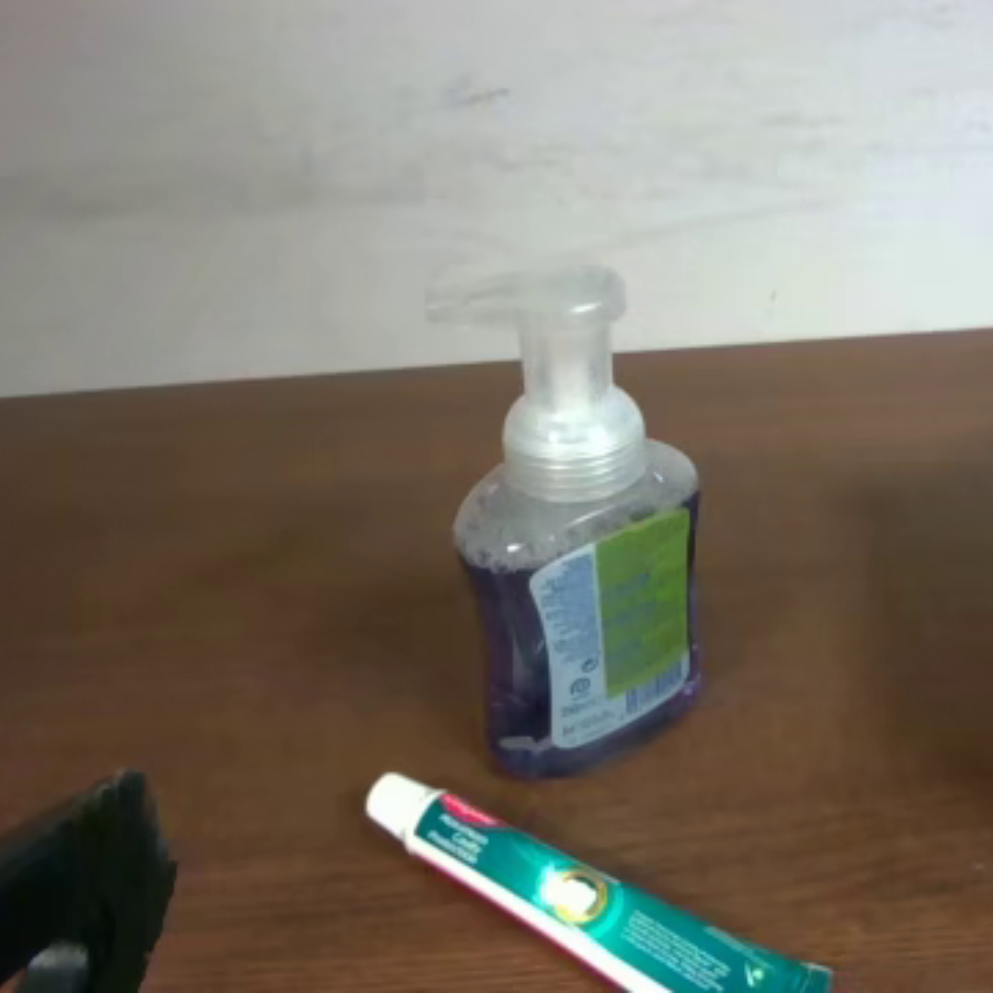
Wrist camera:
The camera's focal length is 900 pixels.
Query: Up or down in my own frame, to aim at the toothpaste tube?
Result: Down
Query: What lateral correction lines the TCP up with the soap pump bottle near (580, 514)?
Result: 0.6 centimetres left
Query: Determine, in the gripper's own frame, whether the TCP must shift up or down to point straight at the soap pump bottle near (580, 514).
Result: Down
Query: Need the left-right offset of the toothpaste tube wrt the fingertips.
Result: 0.9 centimetres right
